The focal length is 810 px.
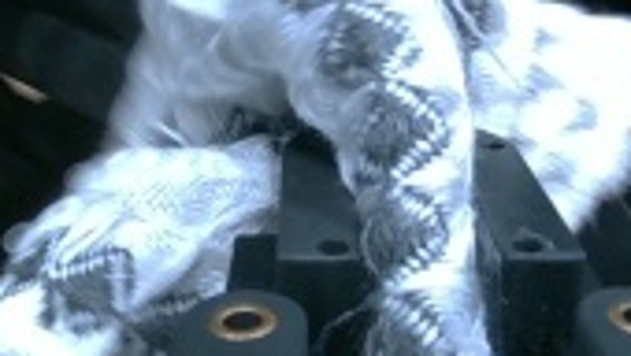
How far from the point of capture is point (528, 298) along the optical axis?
74 mm

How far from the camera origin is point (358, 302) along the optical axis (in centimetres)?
7.6

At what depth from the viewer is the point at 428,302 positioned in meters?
0.07

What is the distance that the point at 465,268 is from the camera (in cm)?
7.7

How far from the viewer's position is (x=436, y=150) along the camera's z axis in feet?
0.26

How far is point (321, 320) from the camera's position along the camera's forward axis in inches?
3.01

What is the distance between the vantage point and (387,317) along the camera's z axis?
75mm
